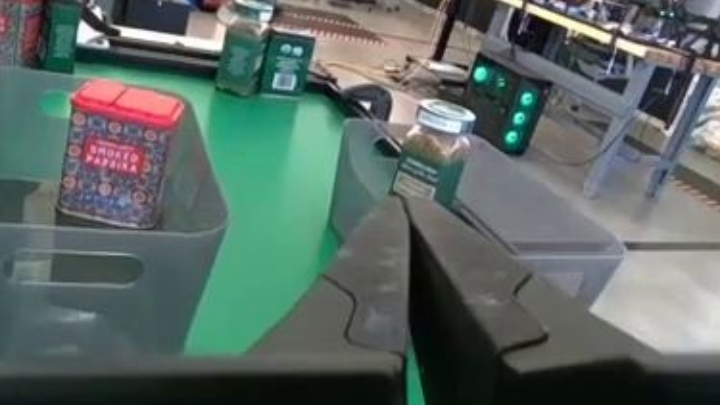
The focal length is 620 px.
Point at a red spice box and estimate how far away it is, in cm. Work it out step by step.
Location: (127, 118)
Edges: (68, 143), (167, 165)
Size in the image = √((167 − 68)² + (165 − 143)²) = 101 px
Physical size ≈ 5.7 cm
Distance = focal length × physical size ÷ size in the image = 620 × 5.7 ÷ 101 = 35.0 cm
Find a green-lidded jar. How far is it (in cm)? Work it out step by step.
Location: (429, 164)
Edges: (404, 144), (466, 158)
Size in the image = √((466 − 404)² + (158 − 144)²) = 64 px
Physical size ≈ 5.0 cm
Distance = focal length × physical size ÷ size in the image = 620 × 5.0 ÷ 64 = 48.4 cm
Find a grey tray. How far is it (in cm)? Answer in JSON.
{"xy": [66, 265], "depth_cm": 28.4}
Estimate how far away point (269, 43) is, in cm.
75.6
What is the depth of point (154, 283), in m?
0.288
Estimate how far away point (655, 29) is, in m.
3.209
